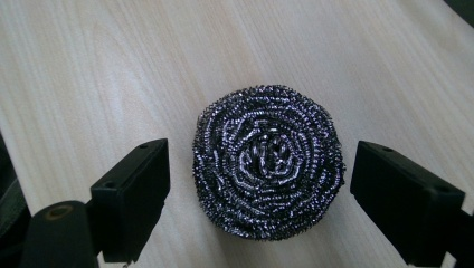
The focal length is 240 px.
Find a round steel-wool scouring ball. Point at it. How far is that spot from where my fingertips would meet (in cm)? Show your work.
Where the fingertips would meet: at (255, 148), depth ≈ 11.2 cm
Round steel-wool scouring ball: at (268, 168), depth ≈ 8.5 cm
Forward = object depth - fingertip depth = 8.5 - 11.2 = -2.7 cm
Right of the fingertips ≈ 0.2 cm
Down from the fingertips ≈ 0.5 cm
Distance = √(forward² + right² + down²) = √((-2.7)² + 0.2² + 0.5²) = 2.8 cm
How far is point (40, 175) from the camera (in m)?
0.126
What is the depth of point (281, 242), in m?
0.120
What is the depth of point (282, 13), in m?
0.129
